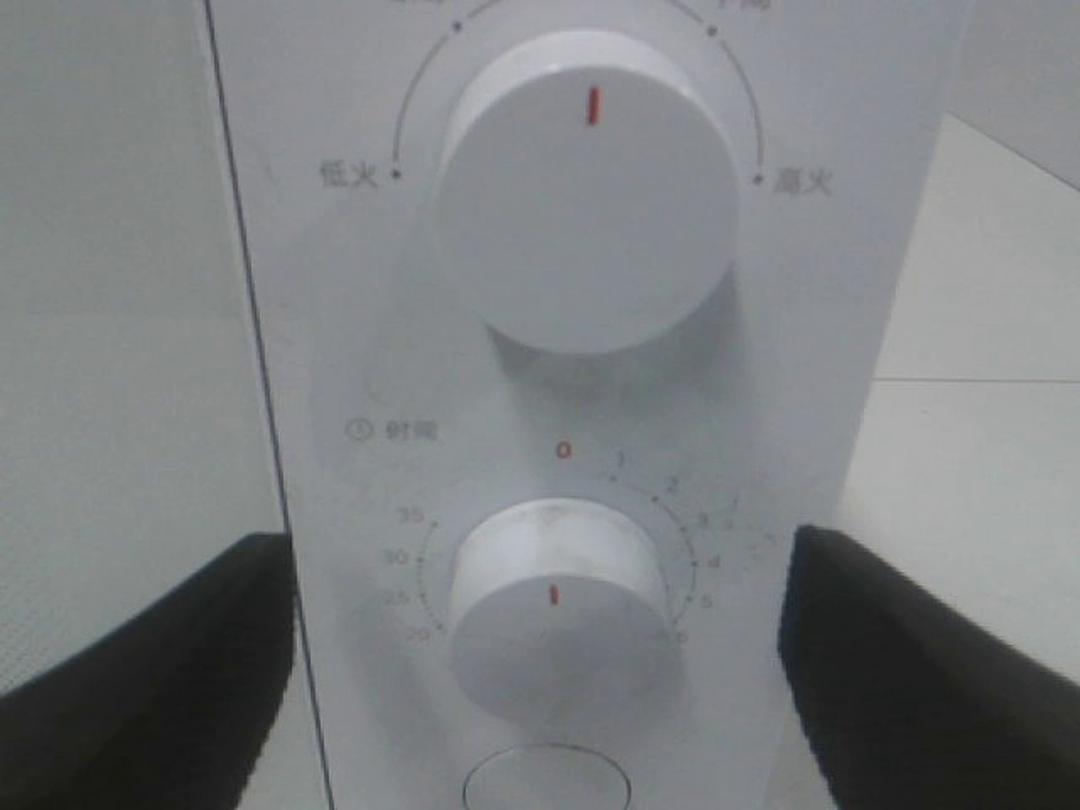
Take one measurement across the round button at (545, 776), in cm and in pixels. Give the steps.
True size: about 3.3 cm
Opposite edges: (468, 776), (626, 776)
Apparent size = 626 - 468 = 158 px
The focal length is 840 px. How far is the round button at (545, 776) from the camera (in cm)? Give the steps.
Distance from the camera = focal length * true size / apparent size = 840 * 3.3 / 158 = 17.5 cm
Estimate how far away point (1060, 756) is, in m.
0.066
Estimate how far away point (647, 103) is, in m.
0.094
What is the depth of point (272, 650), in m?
0.108
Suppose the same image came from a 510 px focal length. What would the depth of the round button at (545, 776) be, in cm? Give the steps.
Distance from the camera = focal length * true size / apparent size = 510 * 3.3 / 158 = 10.7 cm
